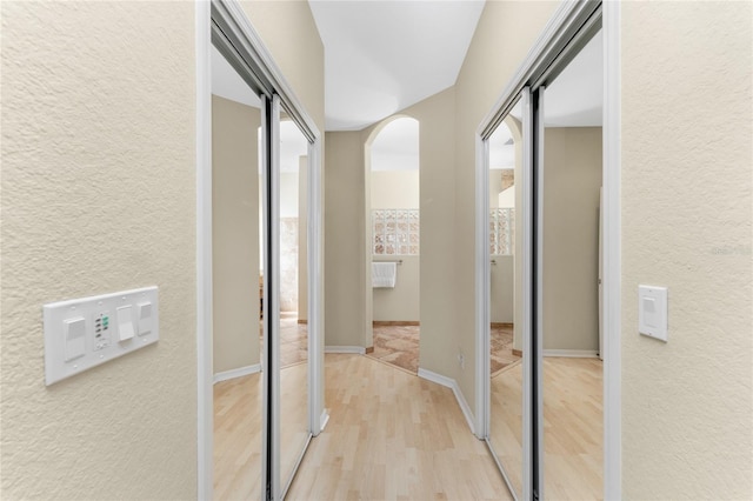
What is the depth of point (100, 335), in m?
0.59
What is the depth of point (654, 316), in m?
0.75
